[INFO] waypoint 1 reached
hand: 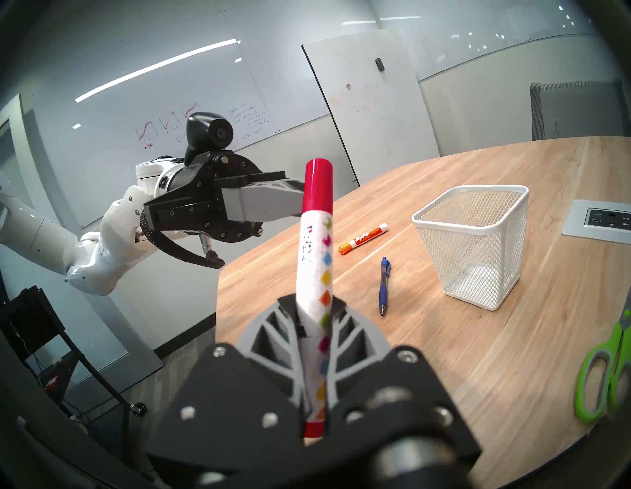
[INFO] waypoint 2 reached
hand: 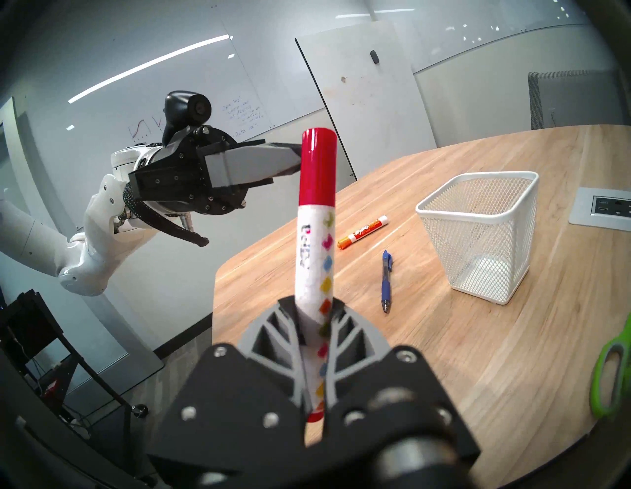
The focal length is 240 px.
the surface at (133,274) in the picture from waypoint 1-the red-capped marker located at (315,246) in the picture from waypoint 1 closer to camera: red-capped marker located at (315,246) in the picture from waypoint 1
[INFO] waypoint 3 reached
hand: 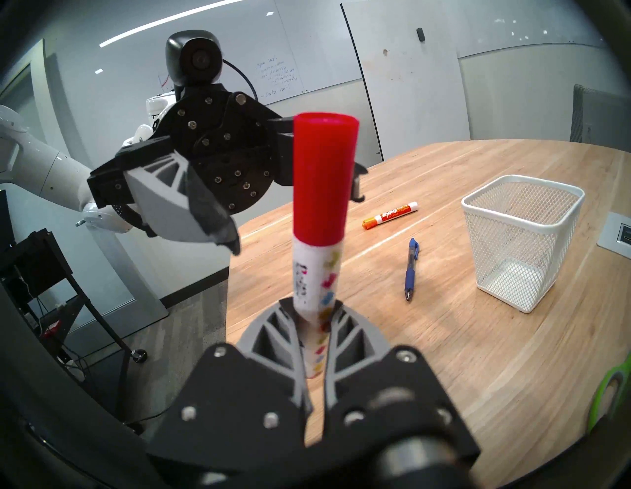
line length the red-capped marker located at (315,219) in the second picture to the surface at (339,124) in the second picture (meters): 2.15
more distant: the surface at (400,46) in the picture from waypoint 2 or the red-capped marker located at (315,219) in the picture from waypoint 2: surface at (400,46) in the picture from waypoint 2
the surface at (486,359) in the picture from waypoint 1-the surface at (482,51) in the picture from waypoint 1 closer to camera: surface at (486,359) in the picture from waypoint 1
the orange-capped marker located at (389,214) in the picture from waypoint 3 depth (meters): 0.47
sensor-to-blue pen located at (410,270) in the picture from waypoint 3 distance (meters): 0.32
